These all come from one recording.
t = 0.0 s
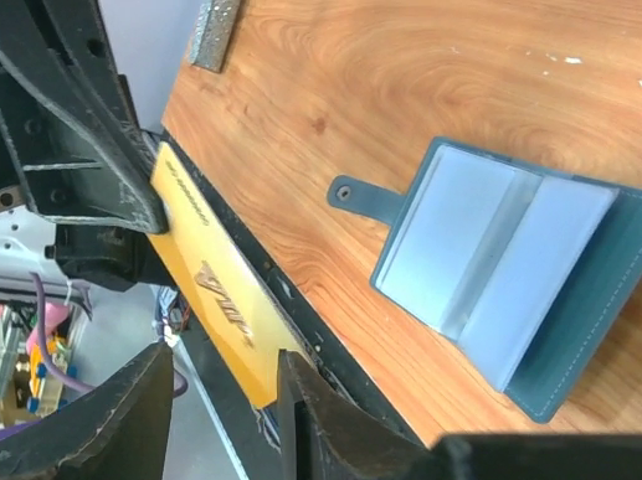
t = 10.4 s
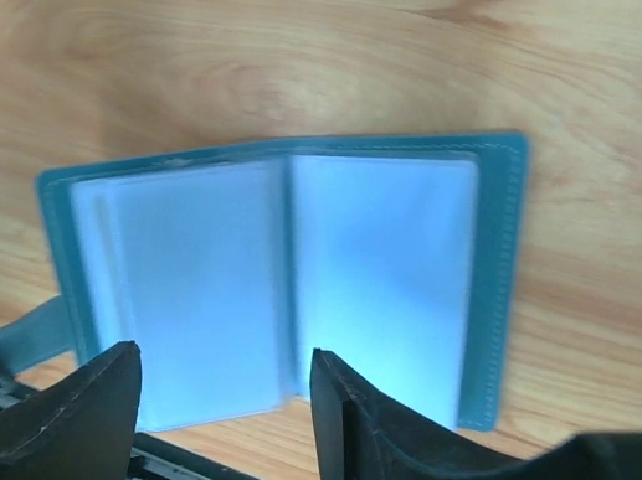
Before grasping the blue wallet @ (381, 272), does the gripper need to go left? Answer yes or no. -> no
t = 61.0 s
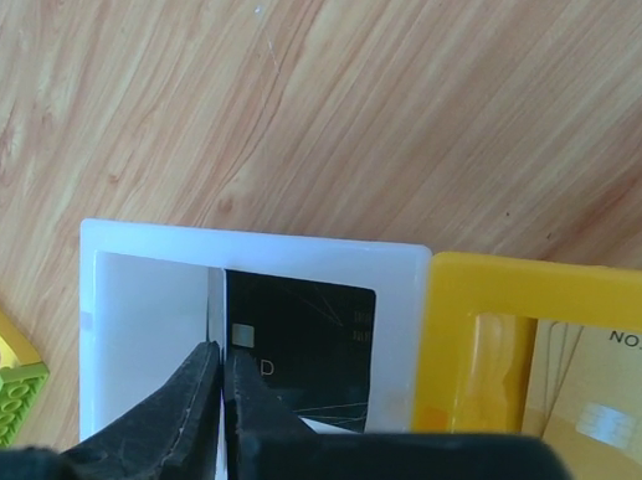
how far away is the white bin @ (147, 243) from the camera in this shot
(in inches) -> 6 inches
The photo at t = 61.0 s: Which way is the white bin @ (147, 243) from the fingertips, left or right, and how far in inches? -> left 1 inch
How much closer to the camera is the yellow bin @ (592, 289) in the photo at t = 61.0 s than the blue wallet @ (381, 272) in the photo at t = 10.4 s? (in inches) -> 4 inches
